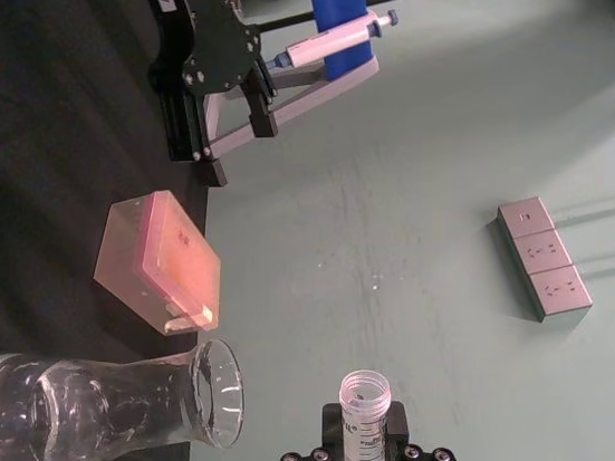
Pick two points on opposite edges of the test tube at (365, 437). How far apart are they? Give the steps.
Real size ≈ 1.4 cm
Opposite edges: (343, 437), (384, 437)
Size in pixels = 384 − 343 = 41 px
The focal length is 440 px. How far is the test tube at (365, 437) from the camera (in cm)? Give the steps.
Distance = focal length × real size ÷ size in pixels = 440 × 1.4 ÷ 41 = 15.0 cm
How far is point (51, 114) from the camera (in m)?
0.329
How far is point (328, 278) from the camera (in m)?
0.907
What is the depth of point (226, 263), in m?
0.973
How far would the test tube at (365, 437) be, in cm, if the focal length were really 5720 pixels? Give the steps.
Distance = focal length × real size ÷ size in pixels = 5720 × 1.4 ÷ 41 = 195.3 cm
